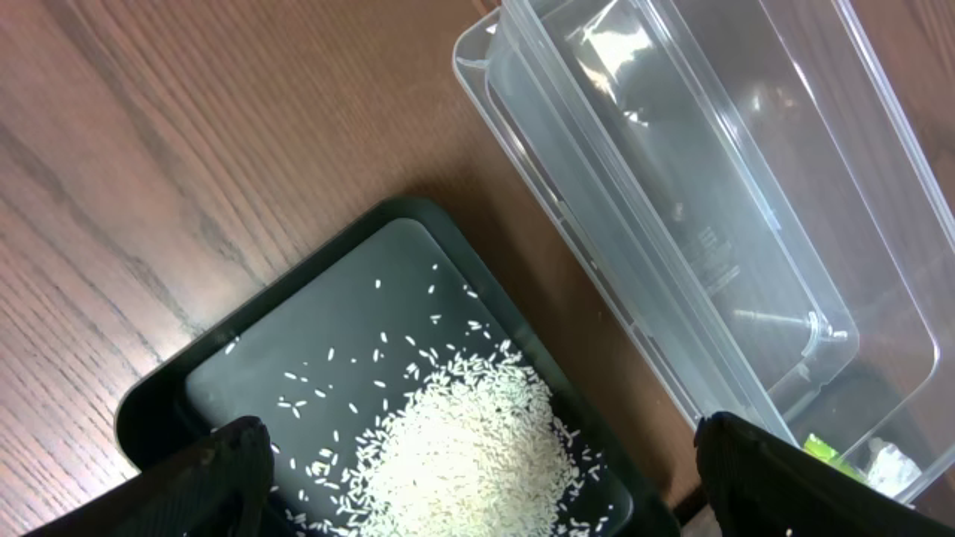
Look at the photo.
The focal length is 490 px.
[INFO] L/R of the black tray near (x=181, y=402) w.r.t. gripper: left
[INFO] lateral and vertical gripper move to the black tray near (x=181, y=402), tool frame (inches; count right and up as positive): -6.3, -4.2
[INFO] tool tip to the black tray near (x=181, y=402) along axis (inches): 5.1
